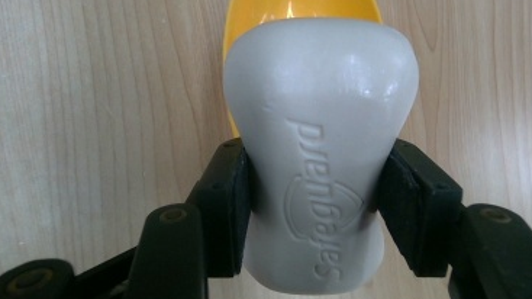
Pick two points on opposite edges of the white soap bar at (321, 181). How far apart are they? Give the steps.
Real size ≈ 7.3 cm
Edge pixels: (321, 19), (321, 292)
Size in pixels = 292 - 19 = 273 px
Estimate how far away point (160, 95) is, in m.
0.179
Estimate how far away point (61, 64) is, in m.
0.169
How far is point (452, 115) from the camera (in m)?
0.216
